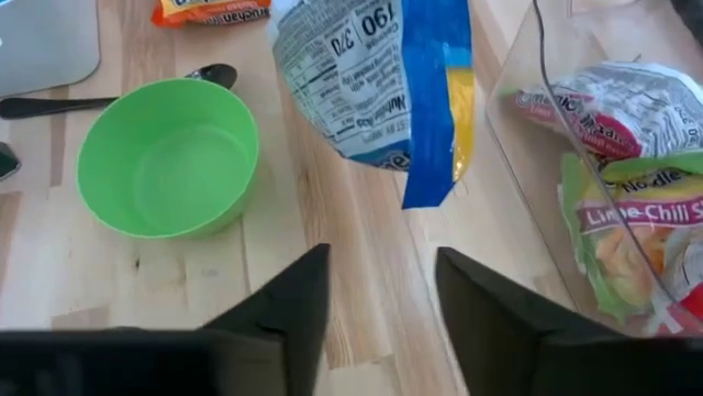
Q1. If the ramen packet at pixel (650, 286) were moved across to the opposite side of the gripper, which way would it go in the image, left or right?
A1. left

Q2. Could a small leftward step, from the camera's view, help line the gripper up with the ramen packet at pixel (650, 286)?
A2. no

